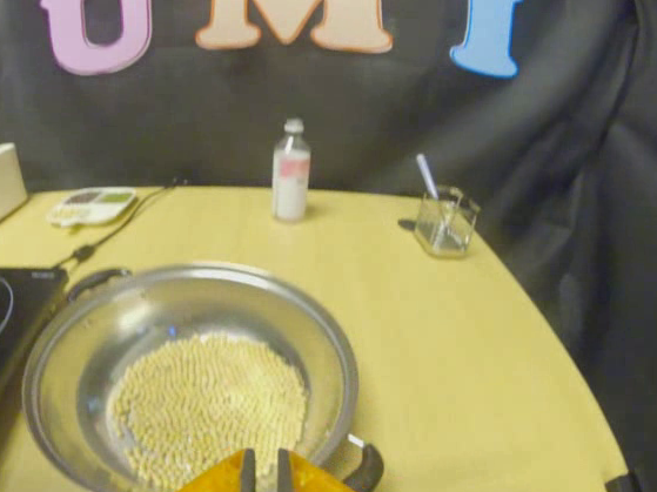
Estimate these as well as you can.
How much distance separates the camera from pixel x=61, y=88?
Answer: 61.7 cm
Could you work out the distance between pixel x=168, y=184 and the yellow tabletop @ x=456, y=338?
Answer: 70.3 cm
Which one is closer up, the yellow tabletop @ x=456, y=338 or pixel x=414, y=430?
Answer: pixel x=414, y=430
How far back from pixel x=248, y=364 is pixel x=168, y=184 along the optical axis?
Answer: 46.7 cm
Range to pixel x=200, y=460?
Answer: 24.0 cm
